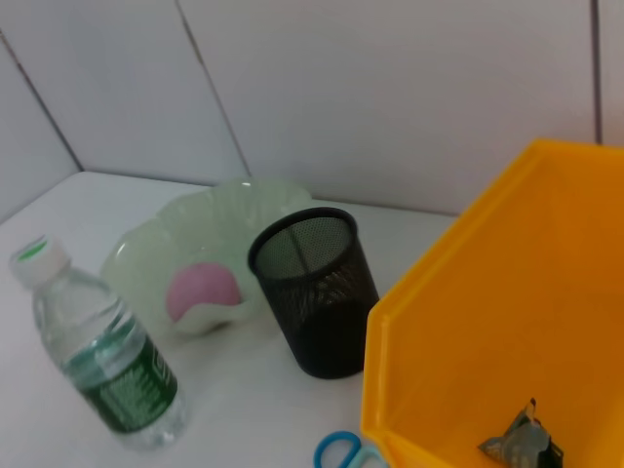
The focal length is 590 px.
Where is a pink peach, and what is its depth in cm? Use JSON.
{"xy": [203, 291], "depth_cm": 51.5}
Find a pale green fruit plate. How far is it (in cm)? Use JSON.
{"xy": [146, 245], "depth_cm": 62.0}
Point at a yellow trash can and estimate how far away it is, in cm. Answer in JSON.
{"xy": [467, 322], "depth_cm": 37.1}
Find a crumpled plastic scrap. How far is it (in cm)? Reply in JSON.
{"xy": [522, 445], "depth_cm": 33.5}
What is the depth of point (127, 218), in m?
0.782
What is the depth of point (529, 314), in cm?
42.8
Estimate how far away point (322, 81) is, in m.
0.559
